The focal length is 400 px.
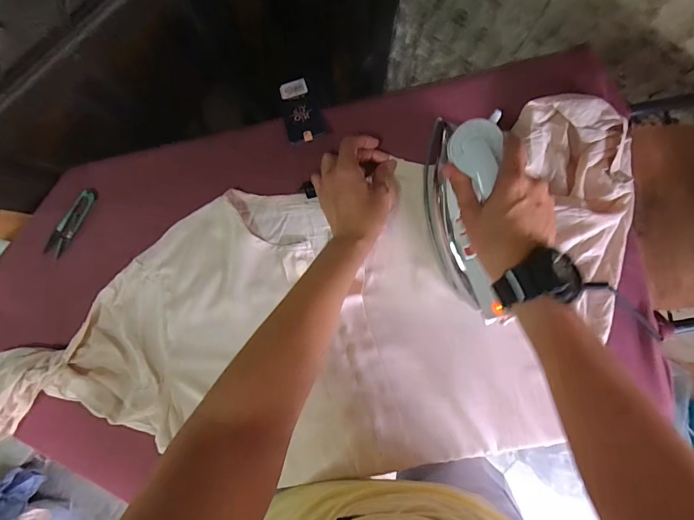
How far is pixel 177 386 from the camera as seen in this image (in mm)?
513

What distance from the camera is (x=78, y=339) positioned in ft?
1.66

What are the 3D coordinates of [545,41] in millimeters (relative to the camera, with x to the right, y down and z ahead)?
(318, -350, 641)

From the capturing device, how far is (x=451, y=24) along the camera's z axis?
76.4cm

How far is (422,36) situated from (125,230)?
28.36 inches

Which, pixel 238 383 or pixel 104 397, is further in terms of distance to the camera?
pixel 104 397

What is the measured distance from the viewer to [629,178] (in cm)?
44.9

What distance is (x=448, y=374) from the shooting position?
0.49m

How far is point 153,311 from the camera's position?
50.9 centimetres

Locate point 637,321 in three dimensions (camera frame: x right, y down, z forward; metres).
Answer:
(0.339, 0.072, 0.467)

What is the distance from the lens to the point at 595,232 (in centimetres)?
46.0

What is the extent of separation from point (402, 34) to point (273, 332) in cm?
82.3

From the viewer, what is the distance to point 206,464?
26.6 cm

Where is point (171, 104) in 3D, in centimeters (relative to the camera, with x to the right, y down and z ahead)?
(-29.5, -26.1, 67.2)

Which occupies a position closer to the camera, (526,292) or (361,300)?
(526,292)

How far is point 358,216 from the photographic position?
42.2 centimetres

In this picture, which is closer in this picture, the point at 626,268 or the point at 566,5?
the point at 626,268

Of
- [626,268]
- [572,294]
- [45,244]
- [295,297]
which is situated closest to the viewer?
[572,294]

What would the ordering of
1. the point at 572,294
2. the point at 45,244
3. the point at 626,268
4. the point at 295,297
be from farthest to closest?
the point at 45,244 → the point at 626,268 → the point at 295,297 → the point at 572,294

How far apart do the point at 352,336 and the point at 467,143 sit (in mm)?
258

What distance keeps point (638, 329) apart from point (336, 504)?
0.40 m

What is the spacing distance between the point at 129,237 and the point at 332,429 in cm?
37.0

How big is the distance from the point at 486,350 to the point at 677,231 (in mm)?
283
